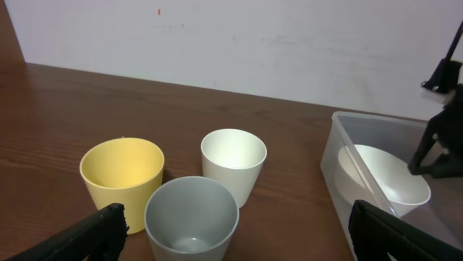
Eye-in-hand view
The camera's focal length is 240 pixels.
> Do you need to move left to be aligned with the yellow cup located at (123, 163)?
Yes
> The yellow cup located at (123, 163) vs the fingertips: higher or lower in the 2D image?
In the 2D image, the yellow cup located at (123, 163) appears higher than the fingertips.
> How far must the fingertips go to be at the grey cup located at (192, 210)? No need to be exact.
roughly 158 mm
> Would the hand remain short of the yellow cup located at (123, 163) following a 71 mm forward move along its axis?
Yes
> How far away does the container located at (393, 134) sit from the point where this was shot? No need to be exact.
Its depth is about 360 mm.
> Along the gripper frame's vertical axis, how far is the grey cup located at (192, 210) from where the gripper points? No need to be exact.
The up/down offset of the grey cup located at (192, 210) from the tool axis, in gripper coordinates, is 107 mm down.
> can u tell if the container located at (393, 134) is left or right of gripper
Hmm, right.
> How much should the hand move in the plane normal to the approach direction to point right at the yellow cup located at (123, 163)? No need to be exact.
Move the gripper 127 mm to the left and 79 mm down.
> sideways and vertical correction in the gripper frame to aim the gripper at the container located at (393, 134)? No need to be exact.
The sideways and vertical offset from the gripper's axis to the container located at (393, 134) is 246 mm to the right and 91 mm down.
